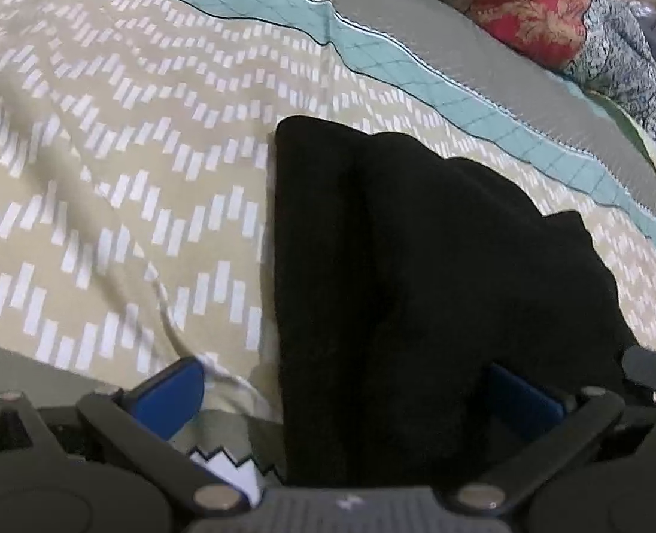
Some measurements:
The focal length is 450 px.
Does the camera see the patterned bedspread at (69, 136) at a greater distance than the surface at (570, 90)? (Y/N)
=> N.
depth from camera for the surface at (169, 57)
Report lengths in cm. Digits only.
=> 22
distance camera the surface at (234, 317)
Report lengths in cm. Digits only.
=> 15
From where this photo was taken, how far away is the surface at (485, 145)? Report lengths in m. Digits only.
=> 0.35
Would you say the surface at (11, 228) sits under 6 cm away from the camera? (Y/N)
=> N.
